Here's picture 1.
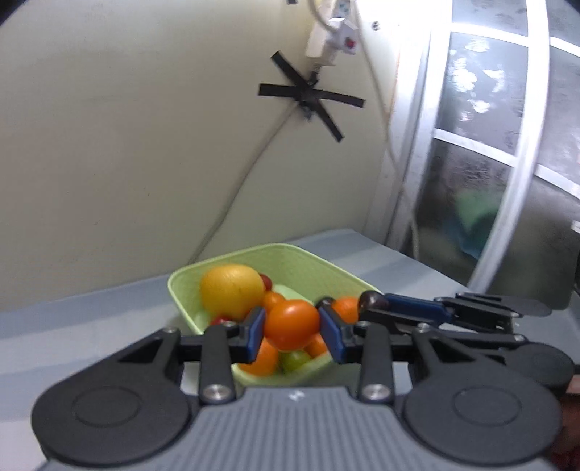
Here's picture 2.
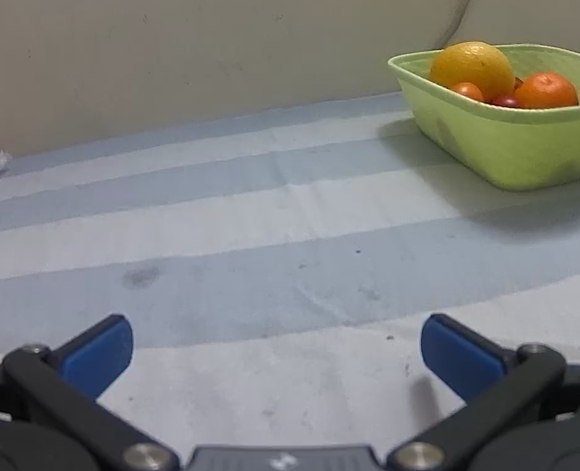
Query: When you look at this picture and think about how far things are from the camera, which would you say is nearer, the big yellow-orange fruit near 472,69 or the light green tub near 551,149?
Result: the light green tub
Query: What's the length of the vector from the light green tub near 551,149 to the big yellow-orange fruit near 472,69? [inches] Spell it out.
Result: four inches
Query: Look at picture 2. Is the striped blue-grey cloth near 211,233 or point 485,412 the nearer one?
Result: point 485,412
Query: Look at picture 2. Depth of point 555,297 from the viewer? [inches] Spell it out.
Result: seven inches
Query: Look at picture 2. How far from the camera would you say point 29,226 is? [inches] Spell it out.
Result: eleven inches
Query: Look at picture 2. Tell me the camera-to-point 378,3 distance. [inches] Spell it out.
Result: sixteen inches
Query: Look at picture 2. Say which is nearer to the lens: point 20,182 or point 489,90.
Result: point 489,90
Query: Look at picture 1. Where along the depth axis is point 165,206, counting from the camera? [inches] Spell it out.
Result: thirteen inches
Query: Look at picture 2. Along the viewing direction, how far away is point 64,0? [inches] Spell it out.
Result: fourteen inches
